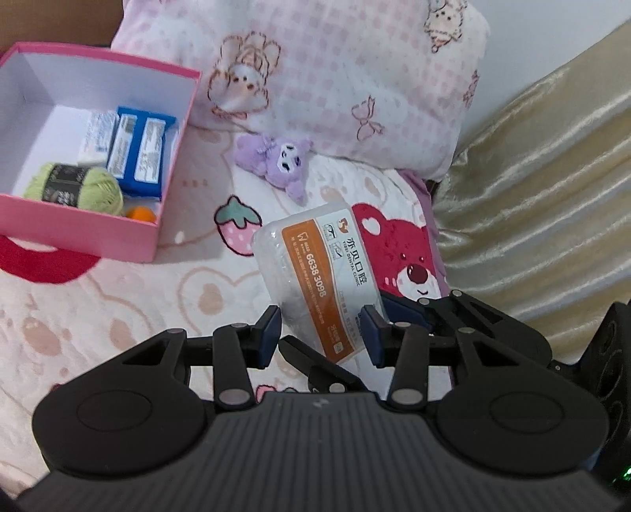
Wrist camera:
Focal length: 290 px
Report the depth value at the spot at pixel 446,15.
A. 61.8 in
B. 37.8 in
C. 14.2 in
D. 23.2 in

C

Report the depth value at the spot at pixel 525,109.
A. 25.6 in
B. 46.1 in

A

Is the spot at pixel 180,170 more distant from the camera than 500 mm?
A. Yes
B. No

B

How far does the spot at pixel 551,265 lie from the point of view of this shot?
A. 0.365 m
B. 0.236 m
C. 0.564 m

C

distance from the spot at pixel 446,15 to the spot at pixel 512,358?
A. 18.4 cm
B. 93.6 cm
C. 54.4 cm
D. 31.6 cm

C

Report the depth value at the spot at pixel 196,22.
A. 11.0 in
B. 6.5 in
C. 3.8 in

A

